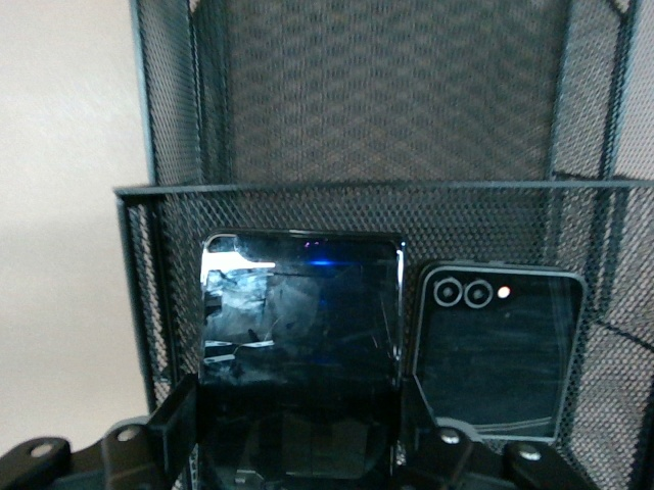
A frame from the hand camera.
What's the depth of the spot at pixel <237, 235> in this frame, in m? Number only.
0.140
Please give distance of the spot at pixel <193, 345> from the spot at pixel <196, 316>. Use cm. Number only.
1.5
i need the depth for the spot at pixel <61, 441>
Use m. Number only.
0.106
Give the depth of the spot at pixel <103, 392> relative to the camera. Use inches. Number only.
12.9
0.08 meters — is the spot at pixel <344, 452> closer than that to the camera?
No
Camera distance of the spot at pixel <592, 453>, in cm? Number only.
24.6
